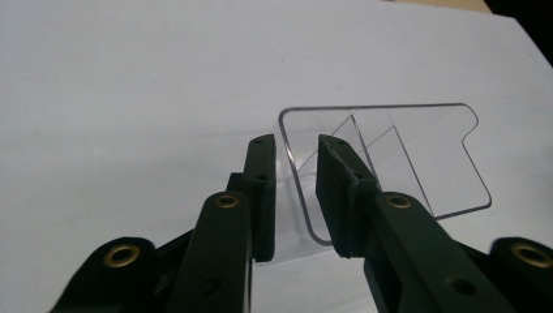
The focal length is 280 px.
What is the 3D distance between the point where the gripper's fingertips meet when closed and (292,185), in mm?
117

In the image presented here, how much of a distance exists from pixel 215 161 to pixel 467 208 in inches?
9.58

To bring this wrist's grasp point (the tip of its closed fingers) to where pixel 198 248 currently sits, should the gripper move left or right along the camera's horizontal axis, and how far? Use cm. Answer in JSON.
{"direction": "left", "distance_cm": 2.6}

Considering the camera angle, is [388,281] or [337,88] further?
[337,88]

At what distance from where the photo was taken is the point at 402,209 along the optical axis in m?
0.07

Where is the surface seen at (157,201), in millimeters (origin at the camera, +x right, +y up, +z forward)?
(-81, -31, 193)

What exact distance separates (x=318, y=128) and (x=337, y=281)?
12.9cm

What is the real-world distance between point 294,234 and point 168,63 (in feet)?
0.58

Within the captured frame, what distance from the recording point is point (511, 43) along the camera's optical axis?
1.464 ft

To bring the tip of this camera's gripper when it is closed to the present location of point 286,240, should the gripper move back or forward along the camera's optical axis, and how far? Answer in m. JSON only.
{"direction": "forward", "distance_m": 0.096}

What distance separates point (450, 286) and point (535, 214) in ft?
1.15

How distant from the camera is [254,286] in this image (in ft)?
0.62

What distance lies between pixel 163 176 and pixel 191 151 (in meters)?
0.03

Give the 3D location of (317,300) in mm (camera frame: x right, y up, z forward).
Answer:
(29, -100, 197)

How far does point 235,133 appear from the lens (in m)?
0.23

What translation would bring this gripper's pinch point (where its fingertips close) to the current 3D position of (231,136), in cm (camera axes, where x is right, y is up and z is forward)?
(-4.6, 1.9, 11.8)

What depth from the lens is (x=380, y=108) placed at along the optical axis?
0.963ft

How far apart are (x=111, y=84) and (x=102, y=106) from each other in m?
0.02

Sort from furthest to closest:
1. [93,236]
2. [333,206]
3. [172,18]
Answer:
[172,18], [93,236], [333,206]

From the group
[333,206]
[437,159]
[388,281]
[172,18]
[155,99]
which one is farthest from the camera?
[437,159]

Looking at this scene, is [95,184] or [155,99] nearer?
[95,184]

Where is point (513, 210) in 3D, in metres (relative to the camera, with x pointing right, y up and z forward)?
(0.246, -0.056, 0.291)

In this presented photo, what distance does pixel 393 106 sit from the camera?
0.30m

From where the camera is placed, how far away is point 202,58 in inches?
9.98

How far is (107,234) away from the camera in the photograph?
0.577 ft

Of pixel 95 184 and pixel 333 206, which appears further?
pixel 95 184

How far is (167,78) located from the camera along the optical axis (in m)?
0.23
